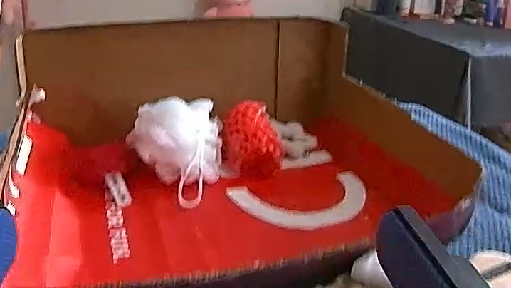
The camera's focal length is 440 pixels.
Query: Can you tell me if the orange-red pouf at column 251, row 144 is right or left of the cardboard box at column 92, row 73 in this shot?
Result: right
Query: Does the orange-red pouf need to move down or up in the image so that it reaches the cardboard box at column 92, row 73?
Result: up
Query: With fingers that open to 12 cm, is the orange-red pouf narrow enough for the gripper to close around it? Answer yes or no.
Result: yes
